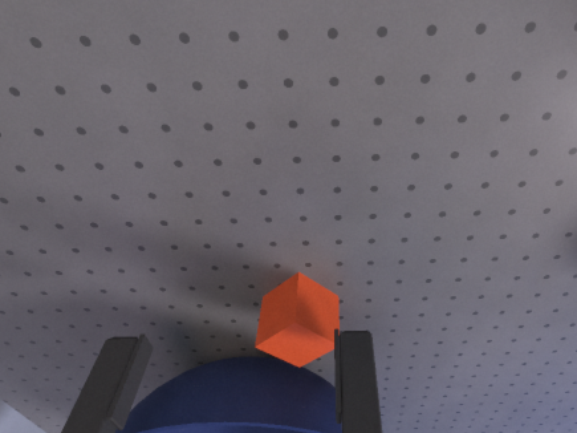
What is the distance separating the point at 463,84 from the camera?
3.65 inches

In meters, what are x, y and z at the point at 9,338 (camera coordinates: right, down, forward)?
(-0.126, 0.055, 0.194)

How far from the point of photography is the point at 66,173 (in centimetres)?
12.5

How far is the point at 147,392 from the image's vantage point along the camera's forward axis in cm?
22.8

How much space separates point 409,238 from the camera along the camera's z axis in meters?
0.132

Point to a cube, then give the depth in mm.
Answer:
(297, 320), 133 mm

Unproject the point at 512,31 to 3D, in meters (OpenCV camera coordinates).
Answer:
(0.055, -0.046, 0.083)

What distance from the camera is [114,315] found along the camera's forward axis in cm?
17.7

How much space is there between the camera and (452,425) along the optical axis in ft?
0.800

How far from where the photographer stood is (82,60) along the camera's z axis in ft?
0.328

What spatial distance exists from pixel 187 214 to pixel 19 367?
15.0 cm

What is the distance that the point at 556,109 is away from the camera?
94 millimetres
